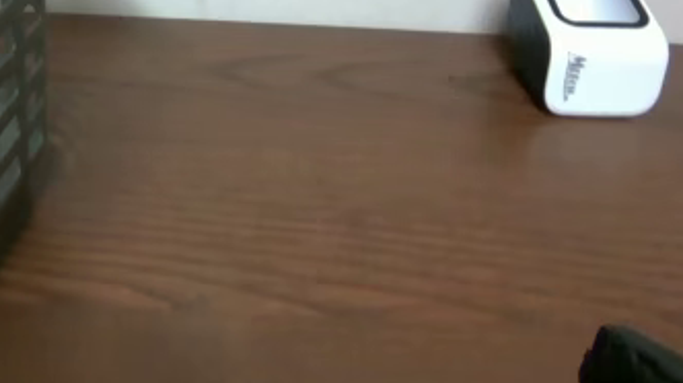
Q: how far ahead of the gripper tips is the scanner seen at column 587, row 33 along its axis
A: 37.9cm
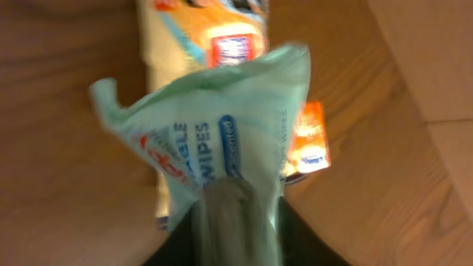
Q: how far ahead of the gripper tips is the small orange box seen at column 310, row 137 along its axis
A: 16.1cm
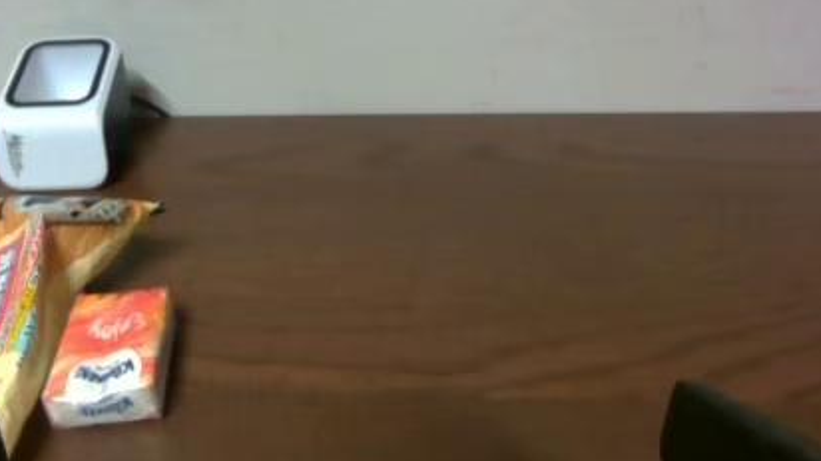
Q: how far ahead of the gripper tips is the white barcode scanner seen at column 54, row 110 along its axis
A: 39.4cm
